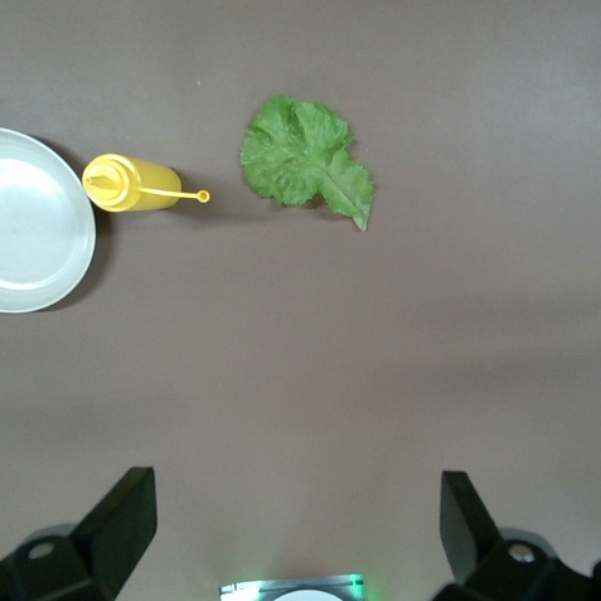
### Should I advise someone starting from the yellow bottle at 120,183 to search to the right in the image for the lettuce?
yes

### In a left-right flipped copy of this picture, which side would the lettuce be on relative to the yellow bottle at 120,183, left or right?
left

